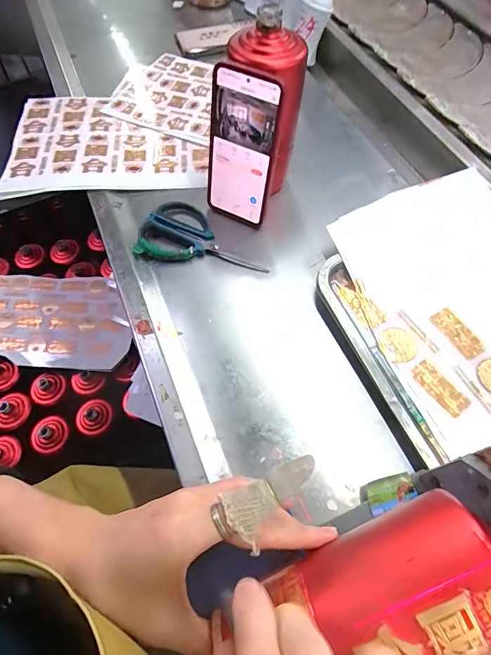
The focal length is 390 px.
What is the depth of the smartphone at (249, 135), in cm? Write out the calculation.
Edges: (249, 70), (232, 218)
Physical span across the line of sight: about 17.0 cm
Span in pixels = sqrt((249 - 232)^2 + (218 - 70)^2) = 149 px
Distance from the camera = focal length * physical span / span in pixels = 390 * 17.0 / 149 = 44.5 cm
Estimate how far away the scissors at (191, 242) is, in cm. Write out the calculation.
Edges: (133, 254), (268, 268)
Physical span across the line of sight: about 16.8 cm
Span in pixels = sqrt((268 - 133)^2 + (268 - 254)^2) = 136 px
Distance from the camera = focal length * physical span / span in pixels = 390 * 16.8 / 136 = 48.2 cm
